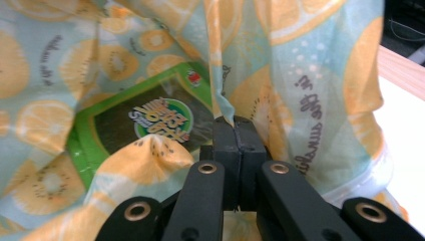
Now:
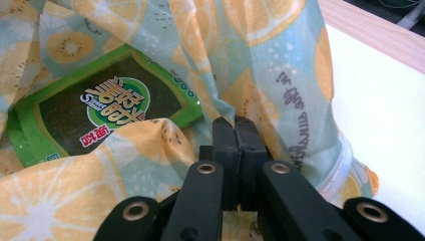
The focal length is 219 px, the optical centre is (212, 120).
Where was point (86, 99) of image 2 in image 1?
[134, 116]
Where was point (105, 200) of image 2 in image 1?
hidden
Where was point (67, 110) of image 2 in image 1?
[118, 125]
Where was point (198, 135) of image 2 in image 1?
hidden
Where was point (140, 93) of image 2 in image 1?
[184, 115]
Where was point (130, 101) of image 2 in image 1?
[174, 122]
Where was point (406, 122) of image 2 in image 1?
out of view
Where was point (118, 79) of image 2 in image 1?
[163, 100]
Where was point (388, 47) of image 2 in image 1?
[409, 86]
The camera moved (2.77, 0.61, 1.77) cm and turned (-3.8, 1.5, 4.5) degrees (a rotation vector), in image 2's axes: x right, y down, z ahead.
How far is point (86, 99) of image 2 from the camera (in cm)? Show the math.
Same point in image 1: (134, 116)
Lens distortion: small
Without the rotation = (134, 116) rotated by (3.8, -1.5, -4.5) degrees = (127, 108)
Disparity in x = 127 - 86 = 41 px
Pixels from centre = 127 - 212 = -85 px
Depth = (focal length × move right - pixels from centre × move ahead) / disparity = (219 × 2.77 - (-85) × 1.77) / 41 = (606.63 - (-150.45)) / 41 = 757.08 / 41 = 18.5 cm
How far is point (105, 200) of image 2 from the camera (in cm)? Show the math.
Same point in image 1: hidden, so can't triangulate
Estimated depth ≈ 9.7 cm
